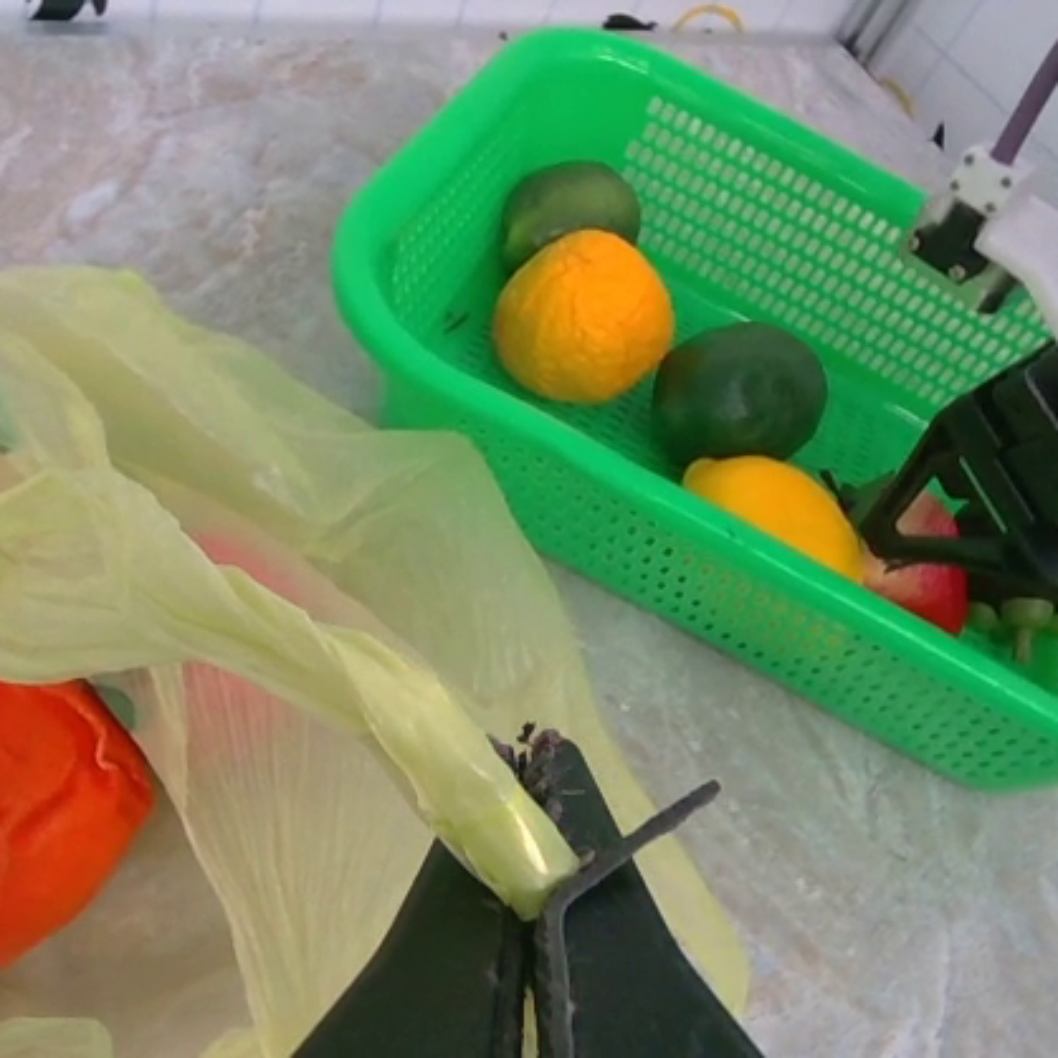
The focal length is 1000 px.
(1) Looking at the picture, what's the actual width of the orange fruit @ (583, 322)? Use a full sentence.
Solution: For the orange fruit @ (583, 322), the width is 7.2 cm.
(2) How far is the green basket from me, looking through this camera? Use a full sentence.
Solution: The green basket appears at a camera distance of 49.3 cm.
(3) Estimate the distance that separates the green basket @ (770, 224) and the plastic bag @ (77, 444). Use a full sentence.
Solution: The estimated distance from the plastic bag @ (77, 444) to the green basket @ (770, 224) is 37.6 cm.
